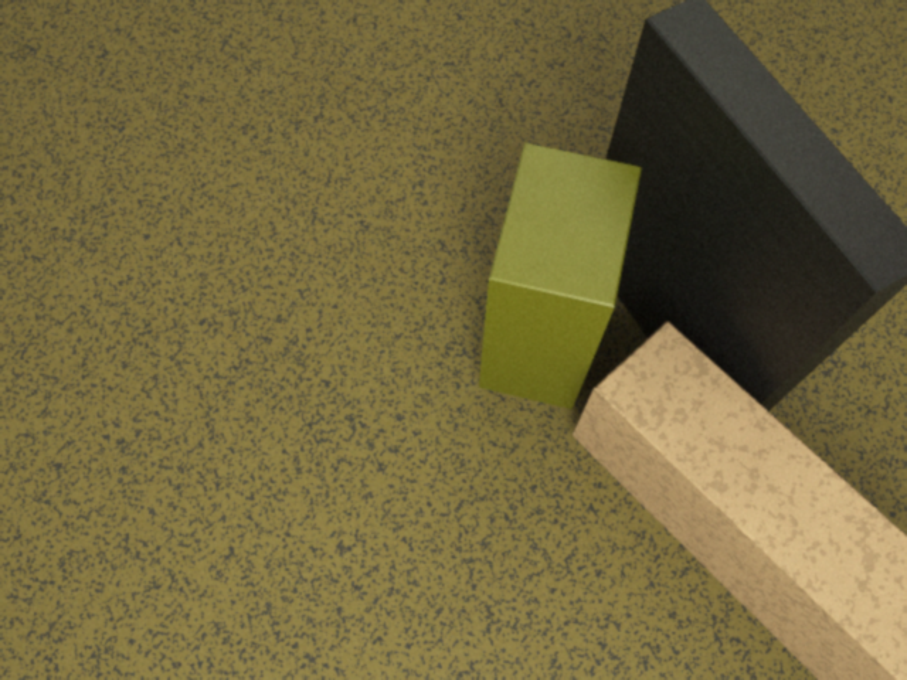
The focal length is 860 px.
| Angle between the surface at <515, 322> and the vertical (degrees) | 0 |
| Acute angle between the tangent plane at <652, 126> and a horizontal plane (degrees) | 90 |
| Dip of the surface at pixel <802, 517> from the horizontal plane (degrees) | 0 |
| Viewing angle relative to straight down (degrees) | 23 |
